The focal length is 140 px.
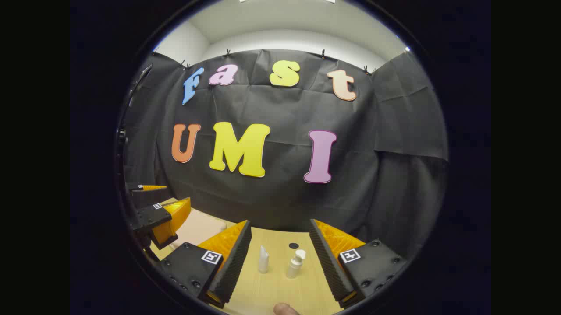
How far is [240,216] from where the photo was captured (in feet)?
2.796

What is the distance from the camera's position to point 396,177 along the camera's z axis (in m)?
0.661

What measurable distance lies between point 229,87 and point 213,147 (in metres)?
0.449

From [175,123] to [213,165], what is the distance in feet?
1.727

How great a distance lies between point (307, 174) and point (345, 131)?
36.0 centimetres

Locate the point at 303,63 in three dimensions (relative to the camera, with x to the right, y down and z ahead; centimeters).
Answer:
(16.6, -80.8, 69.2)

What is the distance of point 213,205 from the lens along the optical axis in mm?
847

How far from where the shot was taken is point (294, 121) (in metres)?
0.743

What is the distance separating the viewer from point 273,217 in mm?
838

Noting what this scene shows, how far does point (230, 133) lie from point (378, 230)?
3.873ft

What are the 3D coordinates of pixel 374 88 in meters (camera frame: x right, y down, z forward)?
(0.701, -0.681, 0.707)

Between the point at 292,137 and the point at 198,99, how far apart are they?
734 millimetres

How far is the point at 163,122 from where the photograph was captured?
2.703 feet

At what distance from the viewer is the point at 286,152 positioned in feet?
2.510

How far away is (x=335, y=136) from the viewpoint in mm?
741

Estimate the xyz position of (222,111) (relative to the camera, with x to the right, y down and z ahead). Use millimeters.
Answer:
(-339, -409, 765)

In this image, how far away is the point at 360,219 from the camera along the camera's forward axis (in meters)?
0.826

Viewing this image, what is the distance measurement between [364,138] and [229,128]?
0.824 m
